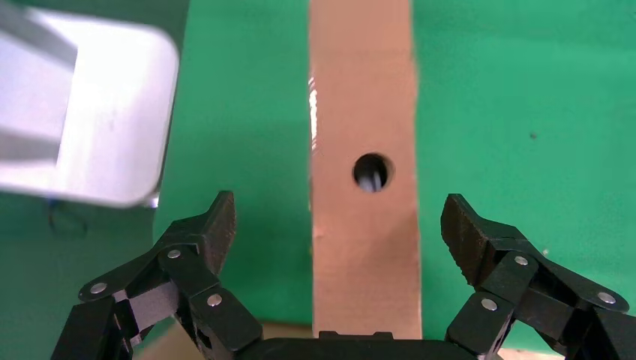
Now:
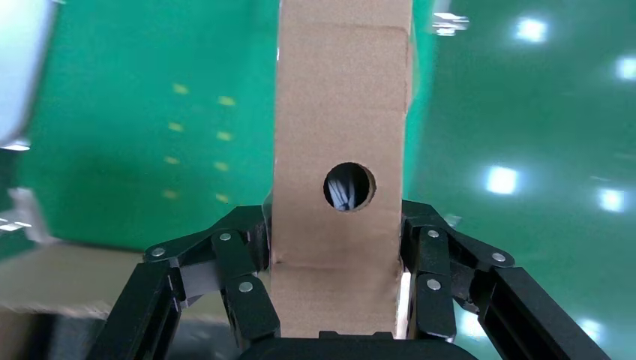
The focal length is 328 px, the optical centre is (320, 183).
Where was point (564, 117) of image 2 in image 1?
out of view
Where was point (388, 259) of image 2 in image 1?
moved
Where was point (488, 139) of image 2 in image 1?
out of view
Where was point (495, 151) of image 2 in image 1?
out of view
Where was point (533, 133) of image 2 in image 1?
out of view
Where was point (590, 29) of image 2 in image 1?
out of view
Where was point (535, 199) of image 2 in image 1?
out of view
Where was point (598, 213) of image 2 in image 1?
out of view
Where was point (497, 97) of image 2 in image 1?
out of view
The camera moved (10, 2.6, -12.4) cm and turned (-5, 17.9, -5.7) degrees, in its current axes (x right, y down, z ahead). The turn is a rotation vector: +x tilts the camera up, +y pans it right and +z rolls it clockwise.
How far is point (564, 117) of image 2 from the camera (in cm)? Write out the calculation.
Match in image 1: out of view, so can't triangulate
Depth ≈ 62.2 cm
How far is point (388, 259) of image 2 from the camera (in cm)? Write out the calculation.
Match in image 1: it moved, so can't triangulate
Depth ≈ 12.7 cm
